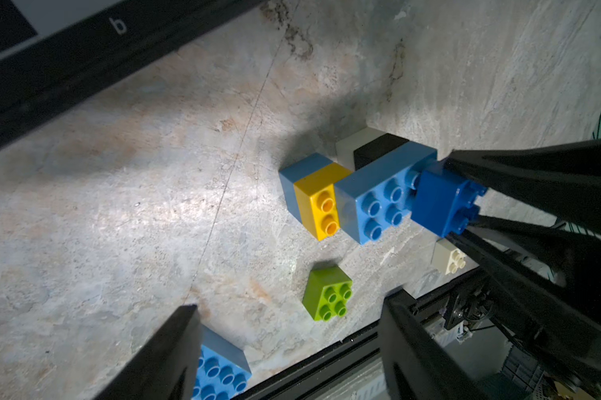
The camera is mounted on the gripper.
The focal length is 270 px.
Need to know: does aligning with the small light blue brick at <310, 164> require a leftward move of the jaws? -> no
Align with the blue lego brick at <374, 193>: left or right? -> right
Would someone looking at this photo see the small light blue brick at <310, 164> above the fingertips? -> yes
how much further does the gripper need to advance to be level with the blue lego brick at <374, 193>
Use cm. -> 6.2 cm
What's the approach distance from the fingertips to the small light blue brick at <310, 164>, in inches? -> 3.8 in
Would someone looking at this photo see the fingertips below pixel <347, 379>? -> no
